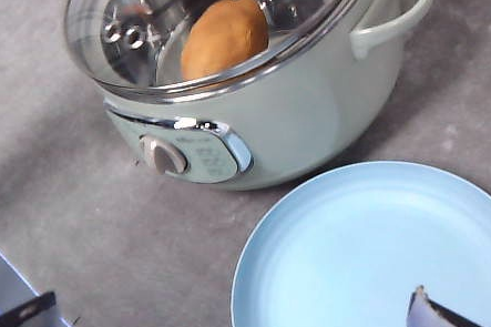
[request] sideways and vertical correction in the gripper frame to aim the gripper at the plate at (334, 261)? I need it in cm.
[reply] Shift 7.4 cm to the right and 9.9 cm down.
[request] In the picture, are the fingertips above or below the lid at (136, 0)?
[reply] The fingertips appear below the lid at (136, 0) in the picture.
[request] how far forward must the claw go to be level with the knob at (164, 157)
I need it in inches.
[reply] About 9.4 in along the axis.
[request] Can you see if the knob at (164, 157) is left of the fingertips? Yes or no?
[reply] Yes.
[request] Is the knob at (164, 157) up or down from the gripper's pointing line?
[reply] To aim directly at the knob at (164, 157), the end effector must shift, in its own frame, down.
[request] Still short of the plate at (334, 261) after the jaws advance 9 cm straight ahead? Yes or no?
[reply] Yes.
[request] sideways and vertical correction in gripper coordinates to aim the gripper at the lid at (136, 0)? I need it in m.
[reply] In the end effector's frame, pointing the fingers straight at the lid at (136, 0) calls for a shift of 0.083 m to the left and 0.083 m up.
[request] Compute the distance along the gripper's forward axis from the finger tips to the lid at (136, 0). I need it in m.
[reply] Around 0.343 m to go.
